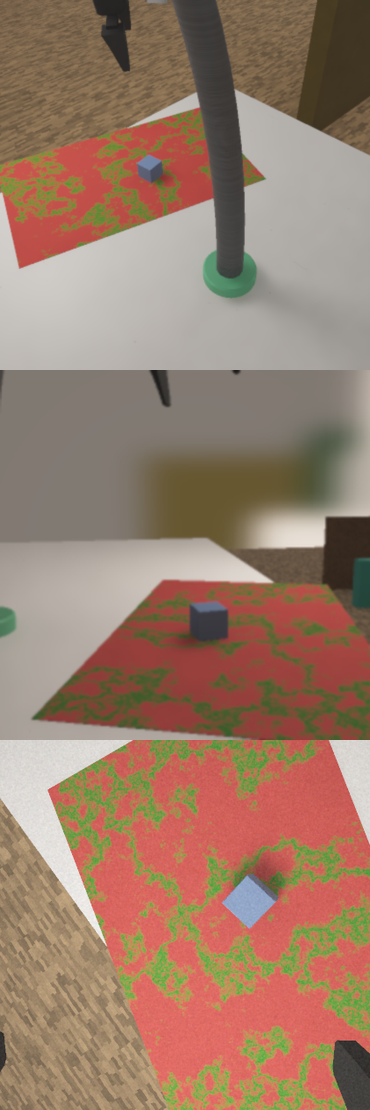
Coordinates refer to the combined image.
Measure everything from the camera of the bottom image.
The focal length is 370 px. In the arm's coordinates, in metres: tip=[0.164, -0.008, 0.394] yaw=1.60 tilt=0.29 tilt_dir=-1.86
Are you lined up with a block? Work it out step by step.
Block: pixel (249, 900)
Where the gripper would land: (272, 910)
Gap right in the picture ≈ -0.019 m
Gap up in the picture ≈ 0.015 m
Picture right, in the arm's axes = (cos(yaw), sin(yaw)) = (cos(1.60), sin(1.60)) = (-0.029, 1.000)
Picture up, in the arm's axes = (-sin(yaw), cos(yaw)) = (-1.000, -0.029)
Move = gap right × picture right + gap up × picture up = -0.019 × (-0.029, 1.000) + 0.015 × (-1.000, -0.029) = (-0.014, -0.019) m
Target = tip + move = (0.164, -0.008) + (-0.014, -0.019) = (0.150, -0.027) m
Distance to move = √((-0.014)² + (-0.019)²) = 0.024 m
Lined up (within 0.02 m)? 0.024 ≥ 0.02, so no
